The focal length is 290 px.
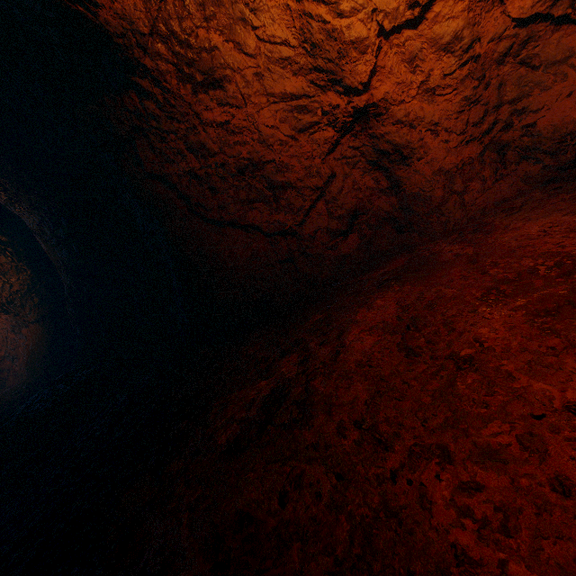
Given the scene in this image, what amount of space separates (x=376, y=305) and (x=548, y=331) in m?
1.28

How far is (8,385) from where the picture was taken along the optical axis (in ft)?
23.2

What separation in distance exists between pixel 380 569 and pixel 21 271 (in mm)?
7807

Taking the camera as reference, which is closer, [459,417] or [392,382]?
[459,417]

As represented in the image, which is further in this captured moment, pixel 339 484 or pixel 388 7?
pixel 388 7

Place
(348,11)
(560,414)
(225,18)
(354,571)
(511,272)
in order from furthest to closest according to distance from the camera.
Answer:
1. (225,18)
2. (348,11)
3. (511,272)
4. (560,414)
5. (354,571)

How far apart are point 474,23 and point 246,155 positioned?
2766mm

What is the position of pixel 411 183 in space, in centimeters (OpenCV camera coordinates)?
(158, -133, 367)

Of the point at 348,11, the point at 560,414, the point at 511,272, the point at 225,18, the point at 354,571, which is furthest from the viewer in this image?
the point at 225,18

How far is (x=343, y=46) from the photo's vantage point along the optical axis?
3008 millimetres

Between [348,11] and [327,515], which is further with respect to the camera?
[348,11]

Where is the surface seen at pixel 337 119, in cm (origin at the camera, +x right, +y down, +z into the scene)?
(62, -212, 361)

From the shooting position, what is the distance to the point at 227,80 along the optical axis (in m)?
3.46

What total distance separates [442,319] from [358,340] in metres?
0.63

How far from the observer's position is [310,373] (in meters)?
2.19

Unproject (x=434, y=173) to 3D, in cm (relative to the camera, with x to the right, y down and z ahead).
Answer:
(177, -139, 348)

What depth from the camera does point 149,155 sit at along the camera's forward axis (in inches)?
159

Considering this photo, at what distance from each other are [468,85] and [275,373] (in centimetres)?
360

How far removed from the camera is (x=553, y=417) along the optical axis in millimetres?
1241

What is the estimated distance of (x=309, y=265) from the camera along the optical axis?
3912 millimetres

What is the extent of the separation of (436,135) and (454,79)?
1.74 feet

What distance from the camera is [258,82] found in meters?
3.47

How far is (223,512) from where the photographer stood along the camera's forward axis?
1.50 meters
